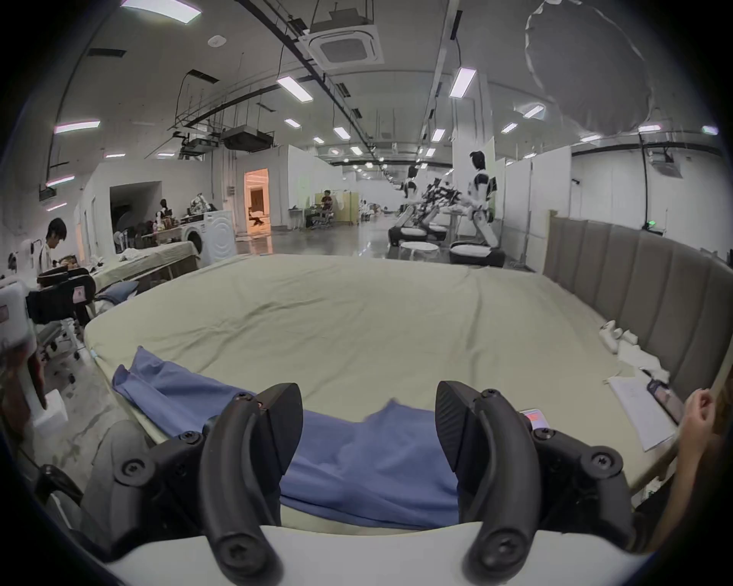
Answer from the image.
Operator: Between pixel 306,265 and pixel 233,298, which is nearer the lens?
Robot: pixel 233,298
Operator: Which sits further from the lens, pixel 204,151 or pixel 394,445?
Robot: pixel 204,151
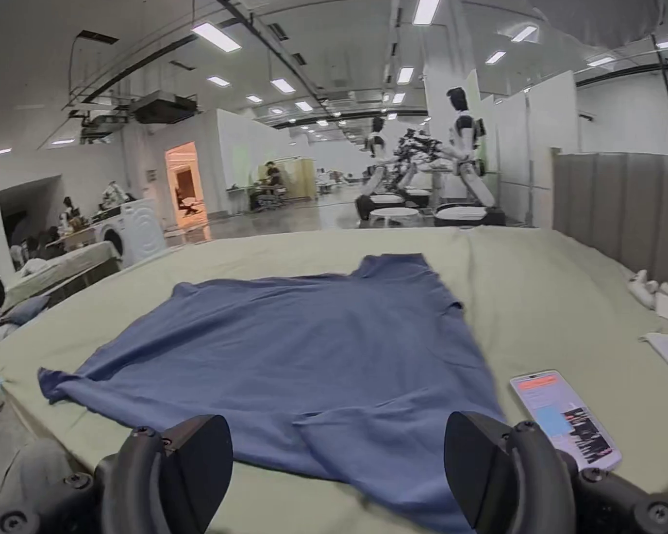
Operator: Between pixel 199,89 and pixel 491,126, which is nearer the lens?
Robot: pixel 491,126
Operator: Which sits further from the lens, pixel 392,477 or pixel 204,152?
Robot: pixel 204,152
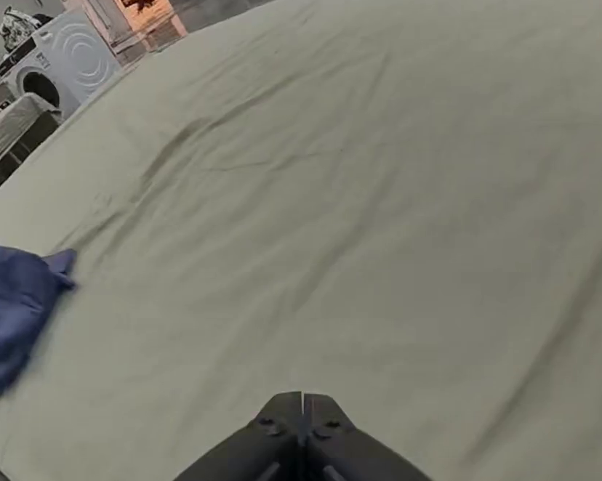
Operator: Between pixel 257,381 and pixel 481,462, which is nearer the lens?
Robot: pixel 481,462
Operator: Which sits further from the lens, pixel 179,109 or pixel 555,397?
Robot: pixel 179,109
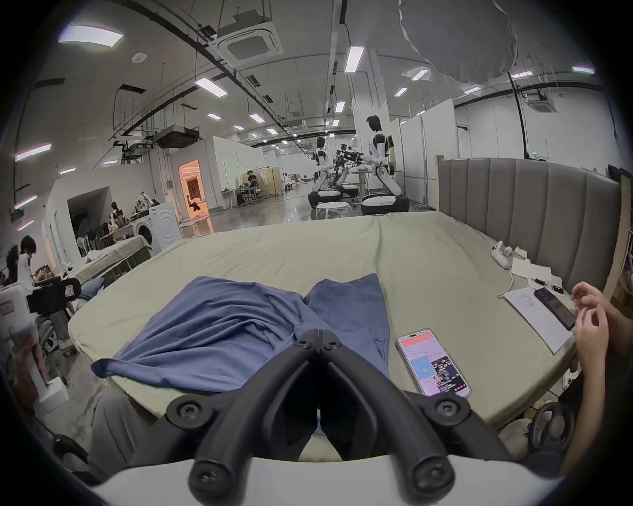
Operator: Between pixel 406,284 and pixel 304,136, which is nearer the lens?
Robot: pixel 406,284
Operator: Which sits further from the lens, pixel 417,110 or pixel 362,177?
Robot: pixel 417,110
